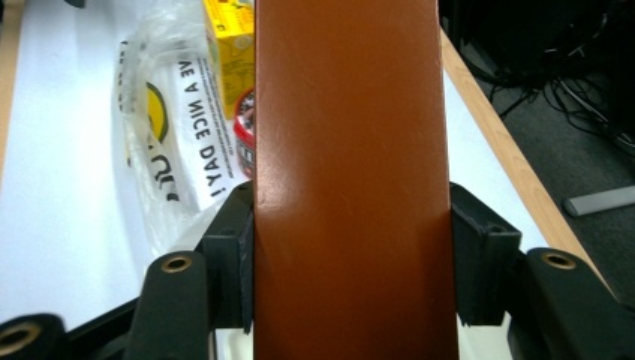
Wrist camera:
**Question:** How far is point (414,65) from me, looking through this camera? Don't use digits.
**Answer:** eight centimetres

**Question:** I'd like the distance from the camera to point (577,152). Don't use digits.
**Answer:** one hundred forty centimetres

**Question:** Guess how far the brown box seen at (348,173) is from the lens. Don't use digits.
**Answer:** eight centimetres

**Question:** Does point (602,258) appear deeper in the image than point (604,105)? Answer yes or no.
**Answer:** no

**Question:** In terms of distance to the camera, which is greater: point (351,23) or point (71,81)?
**Answer:** point (71,81)

**Question:** Find the depth of point (334,56). Don't use digits.
**Answer:** eight centimetres

**Question:** How much is the distance from point (351,23) to the brown box seen at (348,173)? Don't use digits.
**Answer:** four centimetres

